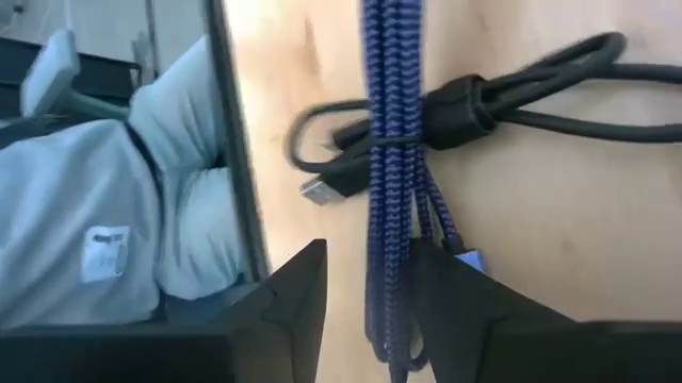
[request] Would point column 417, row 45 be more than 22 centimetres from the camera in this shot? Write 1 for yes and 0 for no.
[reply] 0
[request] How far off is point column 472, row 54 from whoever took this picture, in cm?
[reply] 10.3 centimetres.
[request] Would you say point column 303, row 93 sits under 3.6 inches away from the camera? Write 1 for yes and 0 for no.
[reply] 0
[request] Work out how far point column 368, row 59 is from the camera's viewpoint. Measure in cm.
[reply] 9.4 centimetres.
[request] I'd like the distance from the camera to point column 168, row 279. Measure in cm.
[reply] 59.4 centimetres.
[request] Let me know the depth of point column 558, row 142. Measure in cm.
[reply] 8.9 centimetres.
